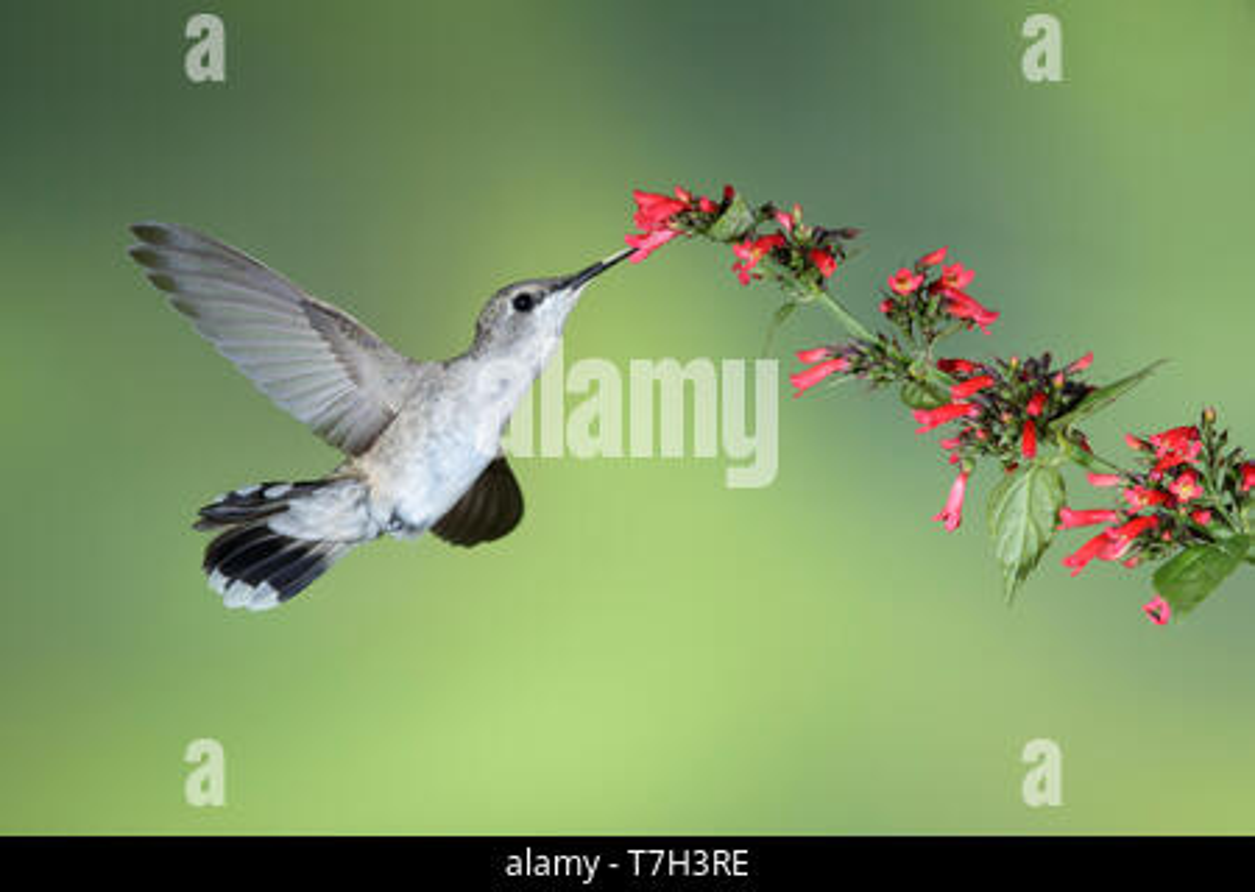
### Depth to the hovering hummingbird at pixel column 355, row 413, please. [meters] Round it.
The camera is 0.36 m from the hovering hummingbird at pixel column 355, row 413.

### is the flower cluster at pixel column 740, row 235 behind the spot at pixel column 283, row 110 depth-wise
No.

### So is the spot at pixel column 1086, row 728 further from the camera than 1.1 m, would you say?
No.

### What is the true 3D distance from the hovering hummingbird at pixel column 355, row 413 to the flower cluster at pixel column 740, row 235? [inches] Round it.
I get 5 in.

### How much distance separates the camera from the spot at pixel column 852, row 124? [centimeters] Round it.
The depth is 54 cm.

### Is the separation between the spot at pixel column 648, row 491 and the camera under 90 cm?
Yes.

